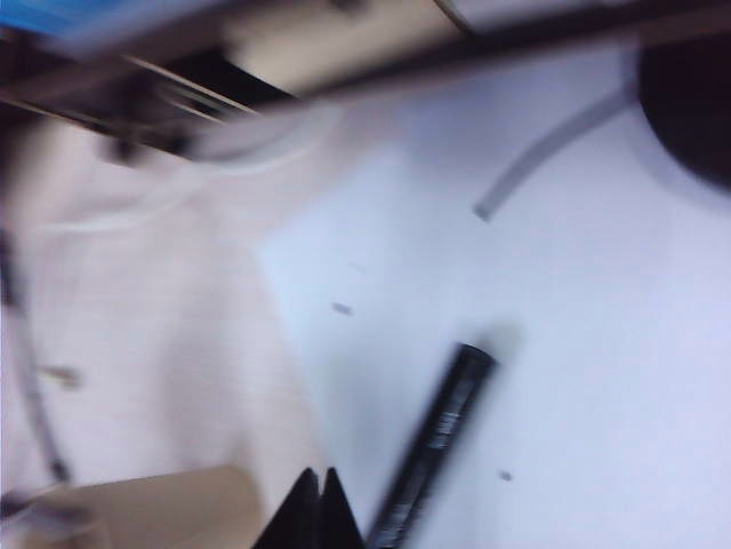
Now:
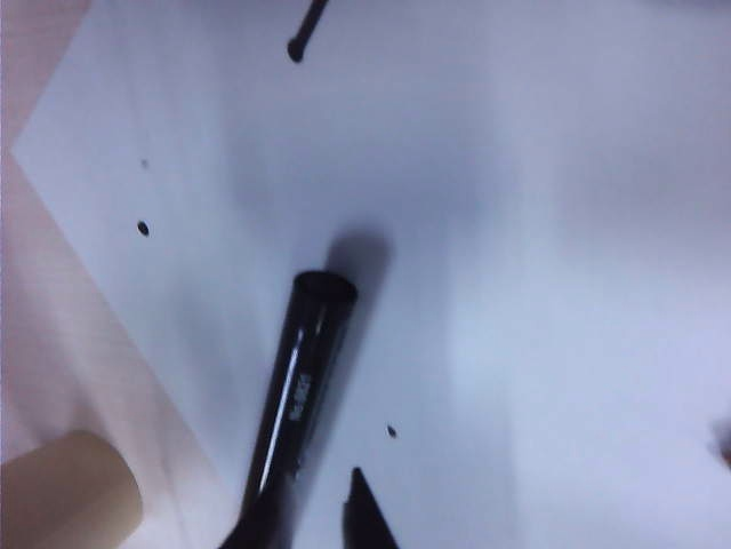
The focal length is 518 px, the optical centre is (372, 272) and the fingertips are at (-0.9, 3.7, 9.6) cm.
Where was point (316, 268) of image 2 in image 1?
[468, 344]
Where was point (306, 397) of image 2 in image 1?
[450, 430]
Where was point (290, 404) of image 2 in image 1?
[434, 434]
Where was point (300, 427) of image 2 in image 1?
[440, 454]
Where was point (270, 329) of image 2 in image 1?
[418, 392]
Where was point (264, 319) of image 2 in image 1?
[414, 384]
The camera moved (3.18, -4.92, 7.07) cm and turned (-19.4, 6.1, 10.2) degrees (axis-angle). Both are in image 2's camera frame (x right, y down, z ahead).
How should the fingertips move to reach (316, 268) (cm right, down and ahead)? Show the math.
Match in image 1: (468, 344)
Lens distortion: small
With the camera's turn undone = (468, 344) rotated by (19.4, -6.1, -10.2) degrees = (408, 154)
Parallax in y = 154 - 268 = -114 px
Pixels from centre = 154 - 272 = -118 px
Depth = (focal length × move down - pixels from centre × move ahead) / parallax = (518 × (-4.92) - (-118) × 7.07) / (-114) = (-2548.56 - (-834.26)) / (-114) = -1714.3 / (-114) = 15.0 cm
Right of the camera = (x - centre x) × depth / focal length = (316 - 372) × 15.0 / 518 = -1.6 cm
Down from the camera = (y - centre y) × depth / focal length = (268 - 272) × 15.0 / 518 = -0.1 cm
Offset = (right, down, depth) - fingertips = (-1.6, -0.1, 15.0) - (-0.9, 3.7, 9.6) = (-0.7, -3.8, 5.4) cm
Would closing now pinch that exact spot? no
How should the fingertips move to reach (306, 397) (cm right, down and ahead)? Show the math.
Match in image 1: (450, 430)
Lens distortion: small
With the camera's turn undone = (450, 430) rotated by (19.4, -6.1, -10.2) degrees = (402, 239)
Parallax in y = 239 - 397 = -158 px
Pixels from centre = 239 - 272 = -33 px
Depth = (focal length × move down - pixels from centre × move ahead) / parallax = (518 × (-4.92) - (-33) × 7.07) / (-158) = (-2548.56 - (-233.31)) / (-158) = -2315.25 / (-158) = 14.7 cm
Right of the camera = (x - centre x) × depth / focal length = (306 - 372) × 14.7 / 518 = -1.9 cm
Down from the camera = (y - centre y) × depth / focal length = (397 - 272) × 14.7 / 518 = 3.5 cm
Offset = (right, down, depth) - fingertips = (-1.9, 3.5, 14.7) - (-0.9, 3.7, 9.6) = (-1.0, -0.2, 5.1) cm
Would closing now pinch that exact spot? no
